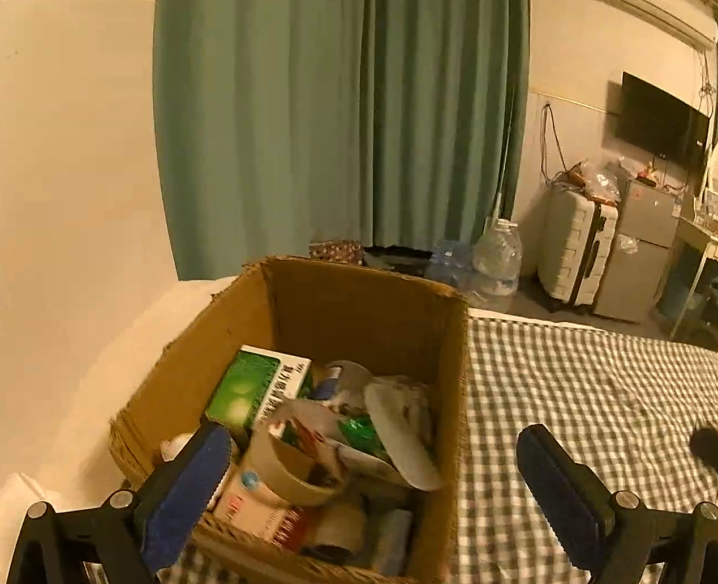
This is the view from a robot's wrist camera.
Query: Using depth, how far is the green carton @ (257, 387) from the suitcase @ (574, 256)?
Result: 165.7 centimetres
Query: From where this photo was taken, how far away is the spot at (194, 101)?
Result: 58.4 centimetres
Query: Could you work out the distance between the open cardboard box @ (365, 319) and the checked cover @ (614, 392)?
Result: 36.6 centimetres
